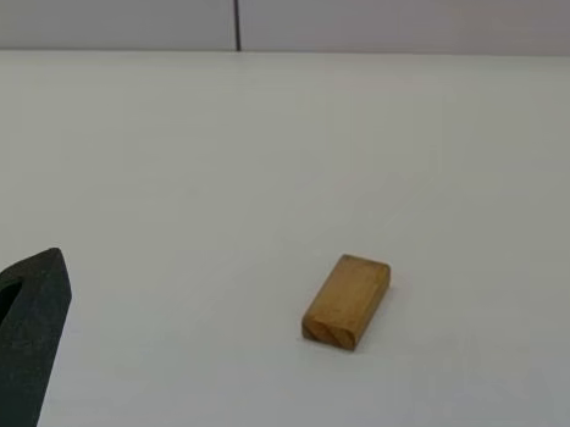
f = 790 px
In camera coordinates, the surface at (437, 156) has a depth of 532 mm.
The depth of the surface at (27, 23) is 659 mm.
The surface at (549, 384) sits 349 mm from the camera.
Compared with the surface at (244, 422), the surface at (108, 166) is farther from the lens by 190 mm.
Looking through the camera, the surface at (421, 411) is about 337 mm away.
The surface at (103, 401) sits 344 mm from the camera.
